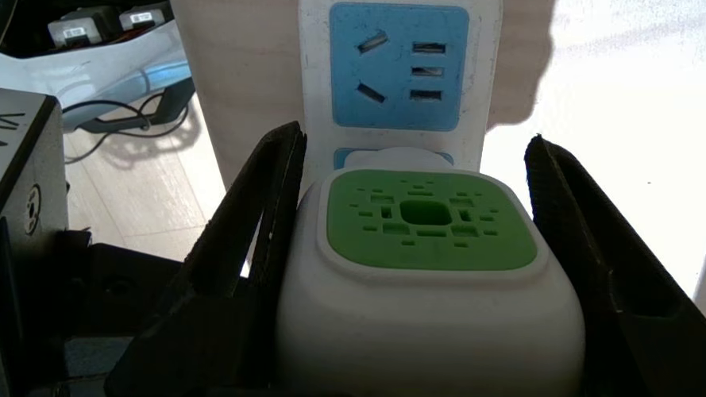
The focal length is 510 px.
1. Between point [109, 163] and point [325, 327], which is nearer the lens?
point [325, 327]
2. Between point [245, 9] and point [91, 182], which is nearer the lens?
point [245, 9]
3. Between point [555, 40] and point [198, 369], which is nearer the lens?
point [198, 369]
4. depth of point [696, 145]
Use millimetres. Number only.
190
5. Measure how far point [245, 9] and point [696, 145] are from each other. Use millimetres. Number only.
175
